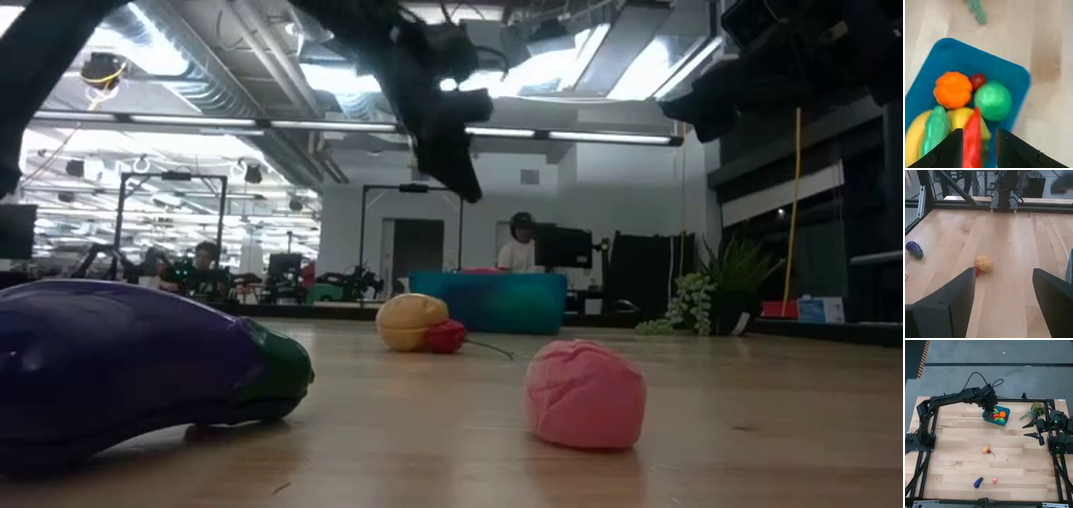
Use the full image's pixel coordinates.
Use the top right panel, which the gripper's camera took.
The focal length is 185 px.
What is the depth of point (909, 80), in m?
0.281
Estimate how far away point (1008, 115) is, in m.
0.230
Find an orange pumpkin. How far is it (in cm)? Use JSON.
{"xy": [953, 89], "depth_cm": 23.6}
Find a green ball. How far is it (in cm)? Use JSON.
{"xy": [994, 101], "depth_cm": 22.4}
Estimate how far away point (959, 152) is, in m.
0.086
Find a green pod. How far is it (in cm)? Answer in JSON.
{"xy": [934, 128], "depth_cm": 21.1}
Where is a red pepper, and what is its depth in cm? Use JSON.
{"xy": [973, 150], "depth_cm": 19.0}
